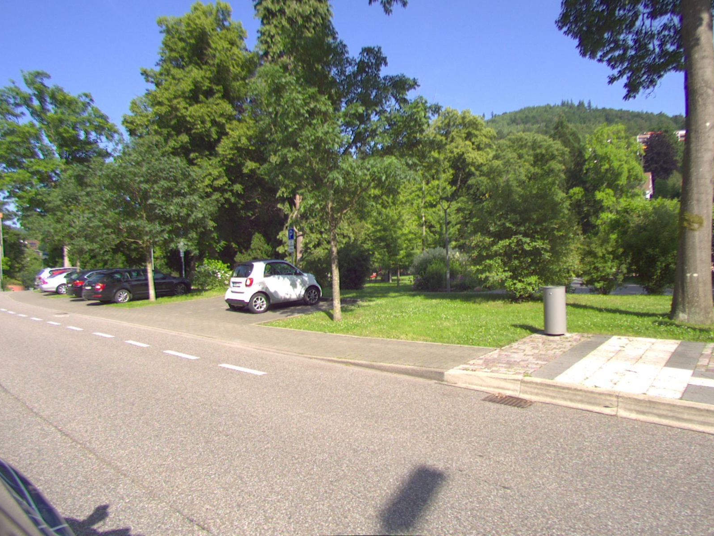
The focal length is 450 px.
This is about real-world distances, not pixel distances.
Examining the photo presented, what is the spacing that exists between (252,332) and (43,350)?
394 centimetres

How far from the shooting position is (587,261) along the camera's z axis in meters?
13.0

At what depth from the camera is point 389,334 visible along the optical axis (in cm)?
853

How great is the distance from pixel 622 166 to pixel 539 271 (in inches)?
3141

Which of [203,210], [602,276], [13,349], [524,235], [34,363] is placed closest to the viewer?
[34,363]

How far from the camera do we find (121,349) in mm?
8932

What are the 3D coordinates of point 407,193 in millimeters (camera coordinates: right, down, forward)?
(3734, -5283, 32359)

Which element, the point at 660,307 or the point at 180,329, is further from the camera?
the point at 180,329

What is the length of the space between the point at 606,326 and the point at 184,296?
1770 cm

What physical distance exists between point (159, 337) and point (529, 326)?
7991 millimetres

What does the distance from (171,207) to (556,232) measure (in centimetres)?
1372

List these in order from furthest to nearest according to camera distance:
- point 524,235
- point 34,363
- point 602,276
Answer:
point 602,276 > point 524,235 > point 34,363

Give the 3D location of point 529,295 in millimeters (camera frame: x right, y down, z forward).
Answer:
(4633, 724, 11789)

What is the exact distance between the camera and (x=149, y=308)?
16.9 m

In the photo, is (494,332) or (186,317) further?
(186,317)

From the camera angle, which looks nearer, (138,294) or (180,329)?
(180,329)

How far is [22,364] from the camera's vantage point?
25.2ft

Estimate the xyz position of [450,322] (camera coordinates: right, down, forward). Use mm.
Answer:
(1949, 1095, 9139)

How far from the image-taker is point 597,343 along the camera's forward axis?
6.33 meters

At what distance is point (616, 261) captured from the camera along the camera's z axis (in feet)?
42.2

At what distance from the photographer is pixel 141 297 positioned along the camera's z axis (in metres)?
20.1

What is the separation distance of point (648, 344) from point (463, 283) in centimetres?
1542

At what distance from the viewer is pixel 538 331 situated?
773 cm
